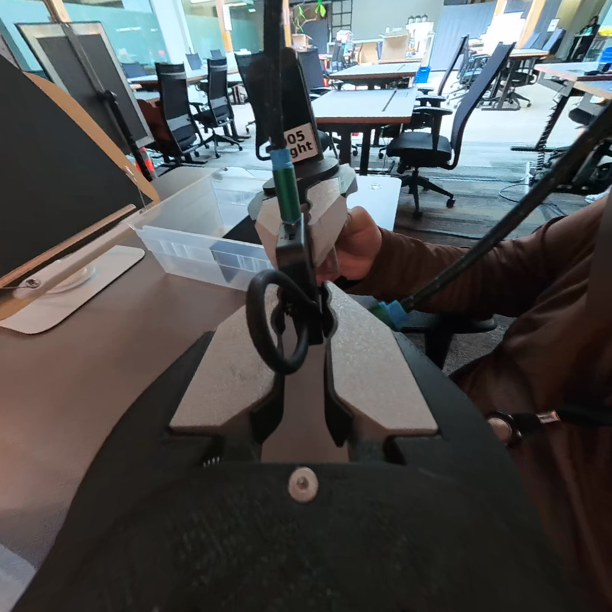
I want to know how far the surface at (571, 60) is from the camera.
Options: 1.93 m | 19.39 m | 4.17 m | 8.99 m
4.17 m

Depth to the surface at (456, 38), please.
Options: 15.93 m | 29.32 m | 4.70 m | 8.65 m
4.70 m

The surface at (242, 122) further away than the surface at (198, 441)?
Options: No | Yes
Yes

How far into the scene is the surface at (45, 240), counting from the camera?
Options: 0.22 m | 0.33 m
0.33 m

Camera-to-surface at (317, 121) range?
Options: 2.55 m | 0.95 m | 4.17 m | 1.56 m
1.56 m

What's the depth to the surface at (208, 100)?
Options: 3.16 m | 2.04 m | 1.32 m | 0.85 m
3.16 m

